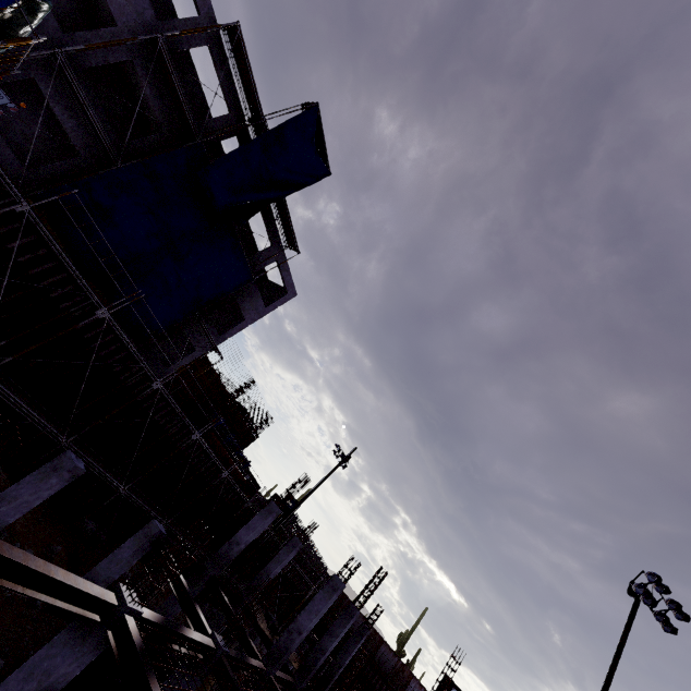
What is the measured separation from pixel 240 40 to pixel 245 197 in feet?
23.5

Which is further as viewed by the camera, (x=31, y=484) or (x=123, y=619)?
(x=31, y=484)

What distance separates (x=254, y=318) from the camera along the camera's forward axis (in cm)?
2594

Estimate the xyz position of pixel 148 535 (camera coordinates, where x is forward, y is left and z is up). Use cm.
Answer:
(1329, 750, -721)

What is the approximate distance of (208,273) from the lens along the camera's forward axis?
20283 millimetres

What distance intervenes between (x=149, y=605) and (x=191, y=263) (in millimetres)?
18201

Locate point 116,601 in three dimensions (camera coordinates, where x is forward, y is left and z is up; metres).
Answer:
(7.19, 4.73, -5.25)

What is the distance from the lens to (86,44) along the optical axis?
1452cm

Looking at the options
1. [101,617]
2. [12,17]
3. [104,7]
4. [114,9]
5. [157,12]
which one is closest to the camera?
[12,17]

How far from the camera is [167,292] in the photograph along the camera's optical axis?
19.1 m

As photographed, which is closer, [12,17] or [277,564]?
[12,17]

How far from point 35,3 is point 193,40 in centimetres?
1505

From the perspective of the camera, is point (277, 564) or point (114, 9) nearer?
point (114, 9)

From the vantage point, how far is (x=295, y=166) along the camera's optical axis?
21192mm

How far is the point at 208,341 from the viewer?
78.2 feet

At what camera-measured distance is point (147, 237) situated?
56.9 feet

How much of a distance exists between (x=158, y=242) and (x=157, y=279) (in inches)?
76.1

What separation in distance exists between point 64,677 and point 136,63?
71.1 feet

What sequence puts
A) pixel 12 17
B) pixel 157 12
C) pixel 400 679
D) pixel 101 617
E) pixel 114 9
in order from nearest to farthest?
1. pixel 12 17
2. pixel 101 617
3. pixel 114 9
4. pixel 157 12
5. pixel 400 679

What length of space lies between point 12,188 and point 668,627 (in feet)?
103

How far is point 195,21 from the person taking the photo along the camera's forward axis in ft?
54.8

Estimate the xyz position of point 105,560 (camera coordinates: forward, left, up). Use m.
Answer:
(12.85, 8.85, -7.89)

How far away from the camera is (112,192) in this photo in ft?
51.4
